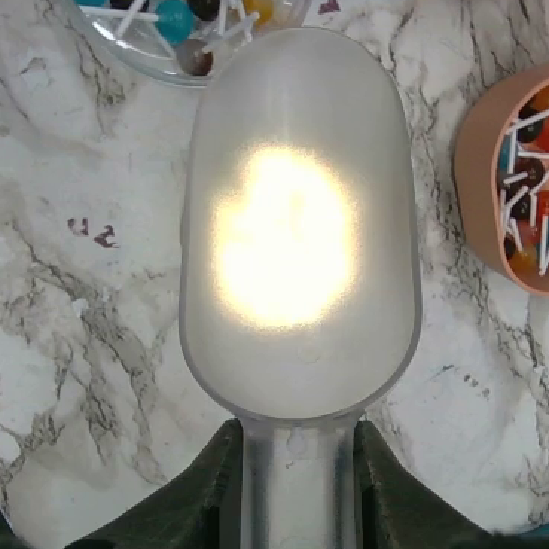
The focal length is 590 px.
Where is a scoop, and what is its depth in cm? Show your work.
Location: (299, 305)
Opposite edges: (191, 367), (403, 367)
Size in pixels = 403 - 191 = 212 px
Real size ≈ 4.8 cm
Depth = focal length · real size / size in pixels = 590 · 4.8 / 212 = 13.4 cm
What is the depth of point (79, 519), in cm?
30.8
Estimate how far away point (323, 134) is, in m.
0.134
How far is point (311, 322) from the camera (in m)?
0.130
